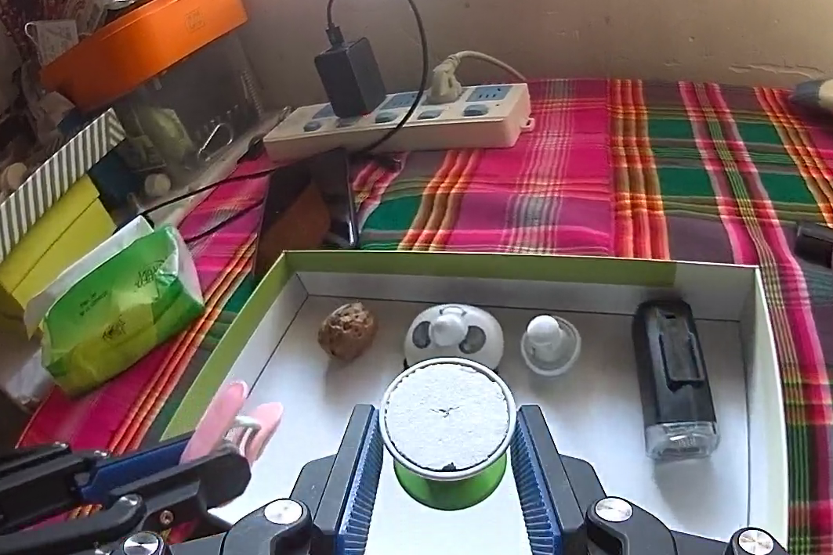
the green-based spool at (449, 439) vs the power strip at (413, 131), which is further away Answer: I think the power strip.
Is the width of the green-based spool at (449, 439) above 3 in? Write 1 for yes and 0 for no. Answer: 0
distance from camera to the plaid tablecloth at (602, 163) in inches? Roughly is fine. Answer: Around 12 in.
